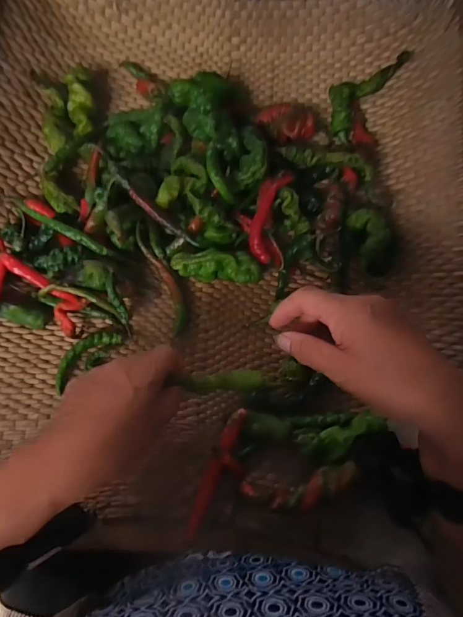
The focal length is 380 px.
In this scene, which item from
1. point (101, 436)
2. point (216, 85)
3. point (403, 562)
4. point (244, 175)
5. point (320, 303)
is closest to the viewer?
point (101, 436)

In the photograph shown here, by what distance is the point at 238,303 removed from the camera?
1.373 feet

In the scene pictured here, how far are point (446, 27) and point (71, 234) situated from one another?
469 millimetres

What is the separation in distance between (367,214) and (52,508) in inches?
14.53

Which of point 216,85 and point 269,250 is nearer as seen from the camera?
point 269,250

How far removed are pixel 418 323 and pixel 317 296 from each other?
0.186 meters

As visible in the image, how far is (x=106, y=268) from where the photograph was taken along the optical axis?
1.227 ft

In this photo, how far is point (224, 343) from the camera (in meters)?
0.404

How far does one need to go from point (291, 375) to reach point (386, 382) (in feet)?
0.475

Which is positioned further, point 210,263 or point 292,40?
point 292,40

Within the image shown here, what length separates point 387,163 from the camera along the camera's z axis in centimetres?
45.0

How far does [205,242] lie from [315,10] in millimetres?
310

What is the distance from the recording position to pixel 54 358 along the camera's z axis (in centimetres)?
38.6

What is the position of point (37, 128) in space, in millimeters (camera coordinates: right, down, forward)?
(-225, -210, 440)

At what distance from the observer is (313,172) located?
44.9cm

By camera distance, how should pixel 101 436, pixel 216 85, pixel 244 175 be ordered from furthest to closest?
pixel 216 85 > pixel 244 175 > pixel 101 436

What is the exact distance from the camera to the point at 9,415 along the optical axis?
1.154 ft

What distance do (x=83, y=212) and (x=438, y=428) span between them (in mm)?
373

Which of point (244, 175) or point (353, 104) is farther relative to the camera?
point (353, 104)

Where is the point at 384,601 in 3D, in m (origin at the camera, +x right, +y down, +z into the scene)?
(0.094, 0.179, 0.232)

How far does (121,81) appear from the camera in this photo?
48.1 centimetres

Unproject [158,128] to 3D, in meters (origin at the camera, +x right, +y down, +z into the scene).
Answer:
(-0.084, -0.206, 0.435)

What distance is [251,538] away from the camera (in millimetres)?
322
